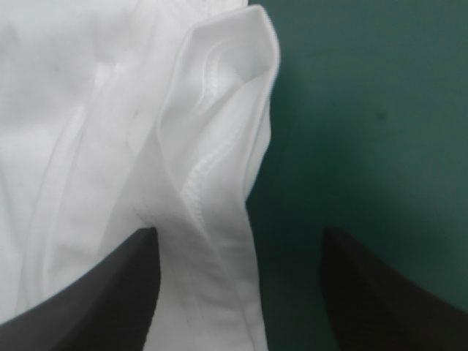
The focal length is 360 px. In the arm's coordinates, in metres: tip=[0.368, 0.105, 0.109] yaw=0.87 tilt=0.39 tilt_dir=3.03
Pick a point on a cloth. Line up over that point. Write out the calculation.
Cloth: pixel (135, 123)
Going straight down, the gripper lands at: (250, 235)
Error right in the image ~ -0.046 m
Error up in the image ~ 0.044 m
Image right, in the arm's axes = (cos(yaw), sin(yaw)) = (cos(0.87), sin(0.87)) = (0.645, 0.764)
Image up, in the arm's axes = (-sin(yaw), cos(yaw)) = (-0.764, 0.645)
Move = error right * image right + error up * image up = -0.046 * (0.645, 0.764) + 0.044 * (-0.764, 0.645) = (-0.063, -0.007) m
New position = tip + move = (0.368, 0.105) + (-0.063, -0.007) = (0.305, 0.098) m
Distance to move = sqrt((-0.063)**2 + (-0.007)**2) = 0.063 m
Lined up to begin with (within 0.02 m)? 0.063 >= 0.02, so no
